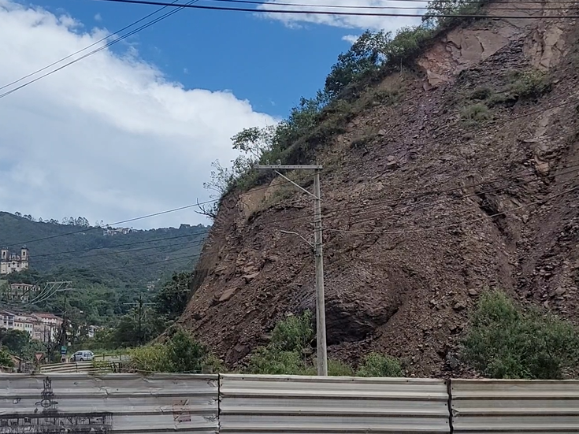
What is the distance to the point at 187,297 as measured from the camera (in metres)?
54.8

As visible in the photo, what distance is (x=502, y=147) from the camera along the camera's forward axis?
38.8 m

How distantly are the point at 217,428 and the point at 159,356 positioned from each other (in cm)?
2309

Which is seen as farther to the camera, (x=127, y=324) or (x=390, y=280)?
(x=127, y=324)

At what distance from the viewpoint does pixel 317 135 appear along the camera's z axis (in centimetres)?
4936

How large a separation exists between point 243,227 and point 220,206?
694cm

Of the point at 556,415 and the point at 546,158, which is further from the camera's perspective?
the point at 546,158

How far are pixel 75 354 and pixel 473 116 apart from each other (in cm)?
4473

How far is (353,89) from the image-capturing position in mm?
53713

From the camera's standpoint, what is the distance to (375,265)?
3363 cm

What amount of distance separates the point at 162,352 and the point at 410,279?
402 inches

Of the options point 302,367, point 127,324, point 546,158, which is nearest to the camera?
point 302,367

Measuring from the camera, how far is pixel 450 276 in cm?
3268

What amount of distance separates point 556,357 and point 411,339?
8.29 metres

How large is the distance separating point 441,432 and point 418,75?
42.8m

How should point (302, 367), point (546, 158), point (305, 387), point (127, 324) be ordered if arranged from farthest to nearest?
point (127, 324) > point (546, 158) > point (302, 367) > point (305, 387)

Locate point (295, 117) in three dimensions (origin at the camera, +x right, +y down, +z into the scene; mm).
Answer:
(410, -6727, 55606)

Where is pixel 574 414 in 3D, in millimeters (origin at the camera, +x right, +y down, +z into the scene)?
(3277, 2279, 9656)

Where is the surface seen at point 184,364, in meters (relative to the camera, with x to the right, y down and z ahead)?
(-3.77, 5.30, 29.27)

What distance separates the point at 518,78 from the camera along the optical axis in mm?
44198

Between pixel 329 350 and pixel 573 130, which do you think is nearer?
pixel 329 350

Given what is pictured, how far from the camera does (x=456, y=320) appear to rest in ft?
100

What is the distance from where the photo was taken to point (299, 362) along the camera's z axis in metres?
29.0
